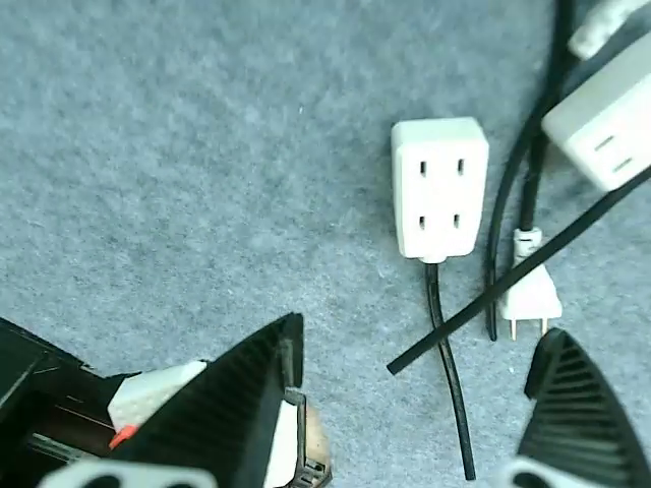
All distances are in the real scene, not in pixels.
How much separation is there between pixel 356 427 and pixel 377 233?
4.98 inches

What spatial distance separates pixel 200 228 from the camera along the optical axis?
0.641 ft

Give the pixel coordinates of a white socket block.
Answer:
(440, 187)

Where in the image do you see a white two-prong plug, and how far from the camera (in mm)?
(530, 296), 188 mm

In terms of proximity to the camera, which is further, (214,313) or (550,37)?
(214,313)

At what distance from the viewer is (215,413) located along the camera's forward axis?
0.090m

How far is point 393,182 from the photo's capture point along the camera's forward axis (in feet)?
0.549

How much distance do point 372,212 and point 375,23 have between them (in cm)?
6.9

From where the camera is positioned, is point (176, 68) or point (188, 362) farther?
point (188, 362)

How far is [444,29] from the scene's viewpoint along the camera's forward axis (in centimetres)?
15.0

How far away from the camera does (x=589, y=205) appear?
178 millimetres

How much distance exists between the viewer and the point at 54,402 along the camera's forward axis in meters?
0.253

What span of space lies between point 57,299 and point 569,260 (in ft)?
0.770

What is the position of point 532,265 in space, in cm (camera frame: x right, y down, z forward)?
(7.6, 0.8, 17.9)

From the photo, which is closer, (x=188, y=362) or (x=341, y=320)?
(x=341, y=320)

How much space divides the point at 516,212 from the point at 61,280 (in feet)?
0.674

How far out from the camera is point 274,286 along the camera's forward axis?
0.209 m

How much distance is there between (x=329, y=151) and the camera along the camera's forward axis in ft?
0.569

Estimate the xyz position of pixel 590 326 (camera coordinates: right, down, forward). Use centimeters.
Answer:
(11.4, 3.7, 20.8)
